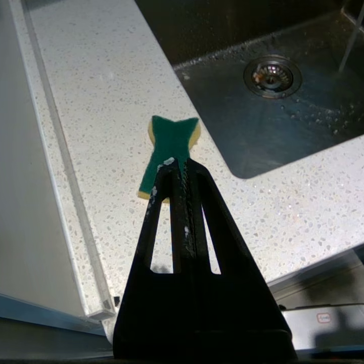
Of the two, pixel 166,50 and pixel 268,250, the one nearest the camera is pixel 268,250.
The z-distance from the camera to pixel 332,44 is 746 mm.
From where the picture was taken, pixel 326,158 is about 356 mm away.
The distance of pixel 141,181 from pixel 326,158 is about 194 mm.
